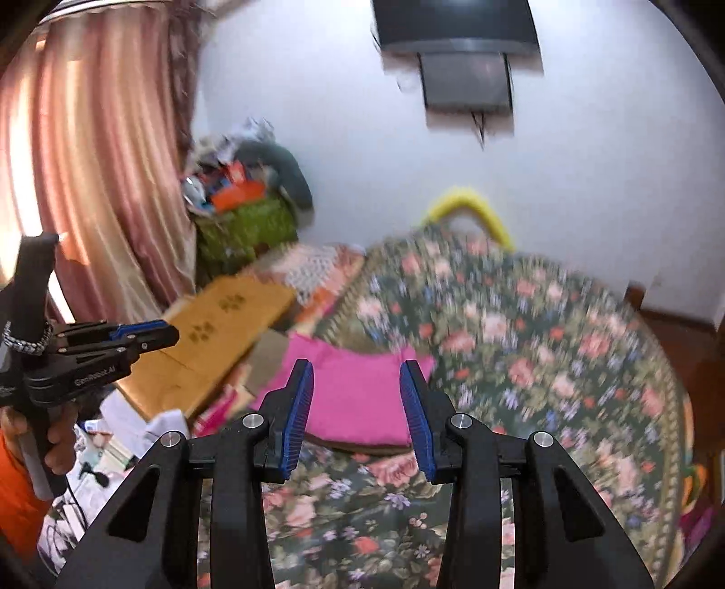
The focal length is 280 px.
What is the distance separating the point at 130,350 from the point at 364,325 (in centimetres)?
43.8

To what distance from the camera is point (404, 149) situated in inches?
48.07

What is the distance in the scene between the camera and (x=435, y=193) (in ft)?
4.227

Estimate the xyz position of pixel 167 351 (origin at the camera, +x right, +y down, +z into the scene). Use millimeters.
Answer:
(-482, 131, 597)

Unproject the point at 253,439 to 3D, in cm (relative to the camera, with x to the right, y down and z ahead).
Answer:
(-2.8, 3.8, 6.7)

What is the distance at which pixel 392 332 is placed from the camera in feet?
1.802

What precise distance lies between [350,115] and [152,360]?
1376 millimetres

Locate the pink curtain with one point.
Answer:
(91, 181)

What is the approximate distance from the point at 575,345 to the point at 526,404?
18.5 cm

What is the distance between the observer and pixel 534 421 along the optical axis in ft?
0.872

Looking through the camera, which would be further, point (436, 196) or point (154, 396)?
point (436, 196)

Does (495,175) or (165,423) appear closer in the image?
(165,423)

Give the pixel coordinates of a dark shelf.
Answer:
(462, 59)

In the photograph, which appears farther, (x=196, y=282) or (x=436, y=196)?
(x=196, y=282)

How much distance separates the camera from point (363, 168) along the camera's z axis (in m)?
1.366

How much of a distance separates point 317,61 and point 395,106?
525 millimetres

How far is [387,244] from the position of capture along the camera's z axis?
0.722 metres

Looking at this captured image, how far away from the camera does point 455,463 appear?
0.199 feet

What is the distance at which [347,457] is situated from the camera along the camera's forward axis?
34.2 cm
